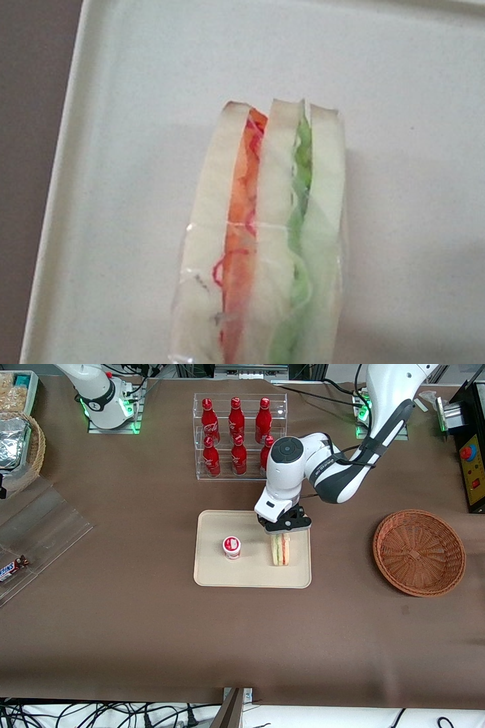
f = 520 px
[request] I need to know: is the point at (149, 75) over 10 cm from the camera? Yes or no?
[reply] Yes
[request] I need to know: is the point at (187, 246) over 20 cm from the camera? Yes or no?
[reply] No
[request] I need to know: is the point at (68, 218) over 40 cm from the camera? Yes or no?
[reply] No
[request] I need to know: is the point at (387, 75) over 50 cm from the camera? Yes or no?
[reply] No
[request] I need to know: is the sandwich near (262, 291) over 22 cm from the camera? Yes or no?
[reply] No
[request] I need to know: is the point at (131, 191) over 56 cm from the camera? Yes or no?
[reply] No
[request] What is the direct line distance between the sandwich near (262, 291) and the point at (40, 112)? Roughly is fine.
[reply] 17 cm
[request] Could you check if the point at (279, 179) is closer to the camera than 20 cm? Yes or no?
[reply] Yes
